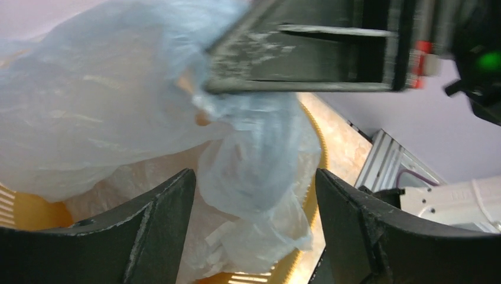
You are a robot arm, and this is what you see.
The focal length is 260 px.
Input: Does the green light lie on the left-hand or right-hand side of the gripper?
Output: right
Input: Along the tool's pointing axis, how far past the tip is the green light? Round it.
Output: 0.07 m
